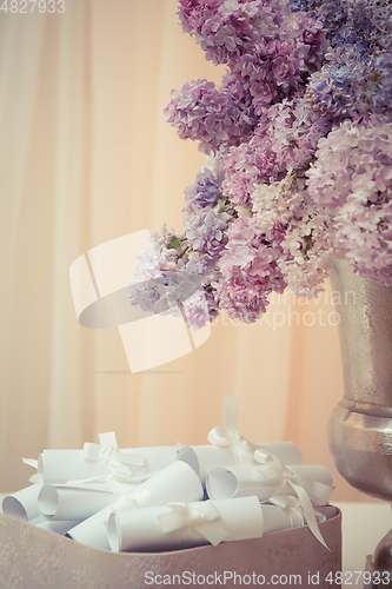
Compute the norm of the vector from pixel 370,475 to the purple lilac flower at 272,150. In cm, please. 38.3 centimeters
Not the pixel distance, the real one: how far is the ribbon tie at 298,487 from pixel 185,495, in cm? 13.2 centimeters
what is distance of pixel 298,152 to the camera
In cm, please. 78.8 centimeters
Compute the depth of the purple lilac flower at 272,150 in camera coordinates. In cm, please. 81.1 centimeters
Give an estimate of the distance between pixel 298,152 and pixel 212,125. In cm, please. 13.1 centimeters
